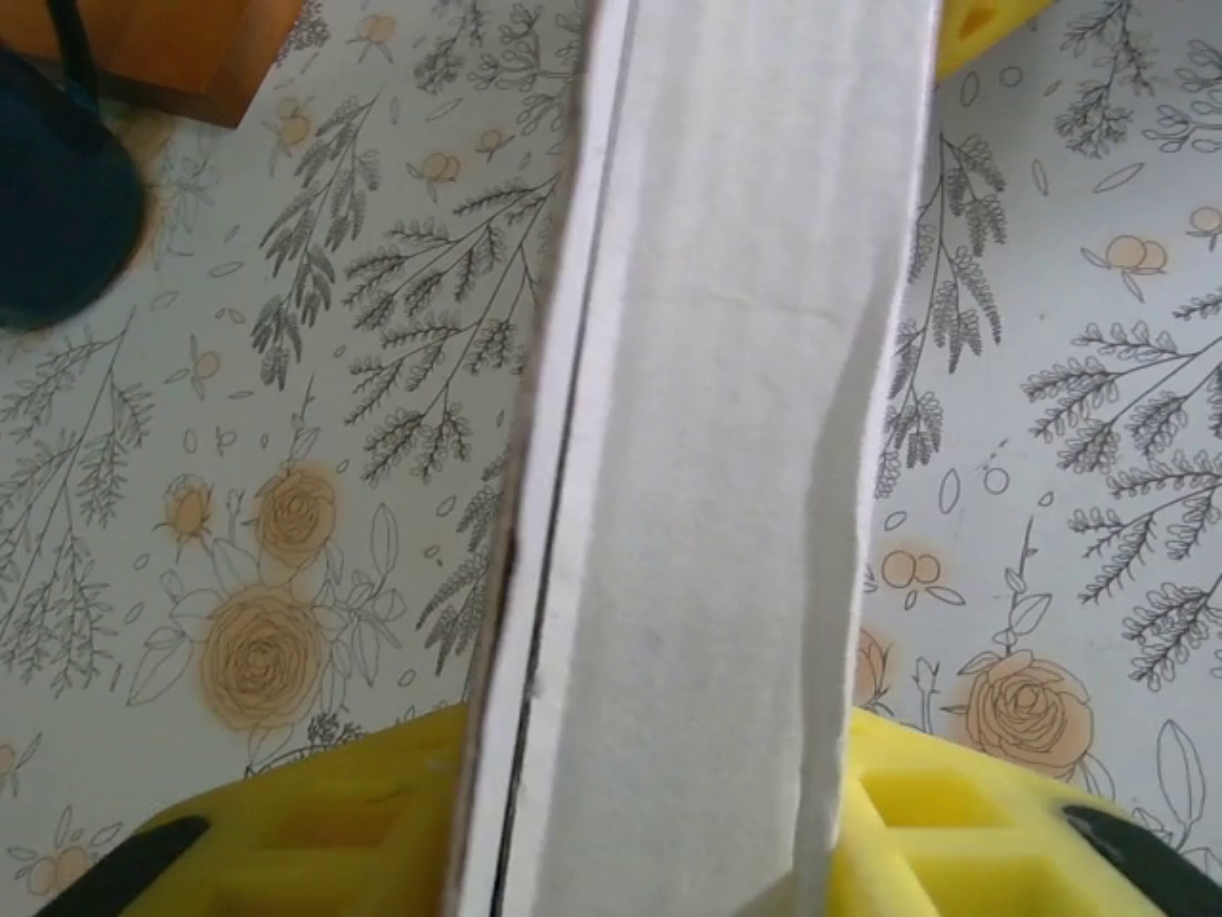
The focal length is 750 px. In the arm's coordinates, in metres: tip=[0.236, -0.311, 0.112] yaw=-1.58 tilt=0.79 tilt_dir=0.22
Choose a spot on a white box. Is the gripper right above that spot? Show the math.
White box: pixel (716, 440)
Where the gripper would land: (631, 732)
Offset right in the image ≈ 0.017 m
Offset up in the image ≈ 0.024 m
Image right, in the arm's axes = (cos(yaw), sin(yaw)) = (cos(-1.58), sin(-1.58)) = (-0.009, -1.000)
Image up, in the arm's axes = (-sin(yaw), cos(yaw)) = (1.000, -0.009)
Move = offset right × image right + offset up × image up = 0.017 × (-0.009, -1.000) + 0.024 × (1.000, -0.009) = (0.024, -0.017) m
Goal = tip + move = (0.236, -0.311) + (0.024, -0.017) = (0.260, -0.328) m
Distance to move = √(0.024² + (-0.017)²) = 0.029 m
Lined up (within 0.02 m)? 0.029 ≥ 0.02, so no
